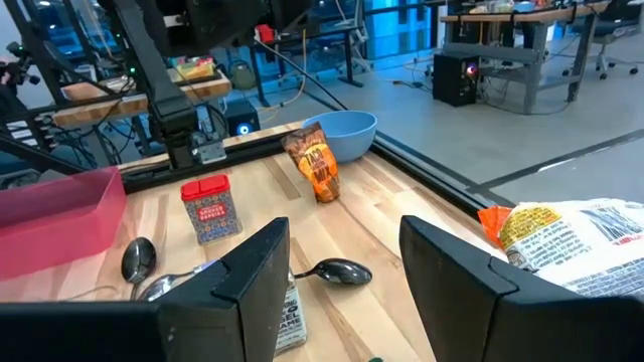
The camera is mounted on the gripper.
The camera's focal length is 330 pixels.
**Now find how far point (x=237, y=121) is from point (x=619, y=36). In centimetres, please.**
369.1 centimetres

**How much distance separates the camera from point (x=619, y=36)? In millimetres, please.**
3133 millimetres

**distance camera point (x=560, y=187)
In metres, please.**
1.966 metres

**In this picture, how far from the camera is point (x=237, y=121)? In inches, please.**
96.5 inches

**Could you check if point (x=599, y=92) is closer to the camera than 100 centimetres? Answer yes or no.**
No

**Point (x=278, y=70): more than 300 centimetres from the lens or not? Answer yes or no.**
Yes

